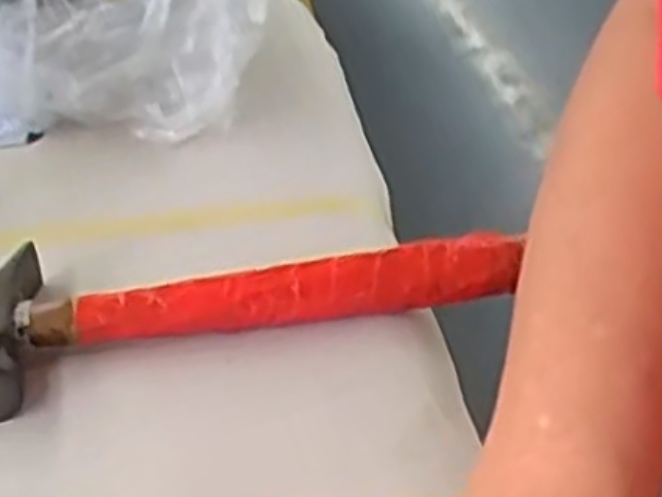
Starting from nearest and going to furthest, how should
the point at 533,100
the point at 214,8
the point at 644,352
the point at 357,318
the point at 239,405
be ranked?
the point at 644,352, the point at 239,405, the point at 357,318, the point at 214,8, the point at 533,100

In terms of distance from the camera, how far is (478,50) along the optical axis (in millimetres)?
2619

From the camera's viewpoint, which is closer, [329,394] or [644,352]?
[644,352]

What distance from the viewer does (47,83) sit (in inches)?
23.38

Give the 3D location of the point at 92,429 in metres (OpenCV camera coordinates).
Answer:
(-0.092, 0.069, 0.412)

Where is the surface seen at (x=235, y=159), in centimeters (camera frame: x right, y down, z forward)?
(-5.3, -4.9, 61.5)

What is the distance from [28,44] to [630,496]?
1.330 feet

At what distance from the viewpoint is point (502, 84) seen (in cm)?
230.5

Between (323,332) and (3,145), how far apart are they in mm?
251

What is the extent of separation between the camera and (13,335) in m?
0.435

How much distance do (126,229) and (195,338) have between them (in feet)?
0.321

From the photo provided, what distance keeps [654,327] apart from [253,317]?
174mm

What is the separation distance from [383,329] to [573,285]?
128 millimetres

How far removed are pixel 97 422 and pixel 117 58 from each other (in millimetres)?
240

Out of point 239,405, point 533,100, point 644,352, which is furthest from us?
point 533,100

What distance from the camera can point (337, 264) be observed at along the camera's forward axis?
1.518ft

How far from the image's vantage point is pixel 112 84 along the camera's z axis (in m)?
0.595

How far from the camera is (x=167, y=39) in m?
0.583

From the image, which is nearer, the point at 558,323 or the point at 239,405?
the point at 558,323

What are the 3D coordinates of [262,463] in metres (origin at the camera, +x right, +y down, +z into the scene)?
(-0.025, 0.078, 0.394)

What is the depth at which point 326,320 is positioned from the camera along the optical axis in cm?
46.2

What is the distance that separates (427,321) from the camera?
0.468 meters
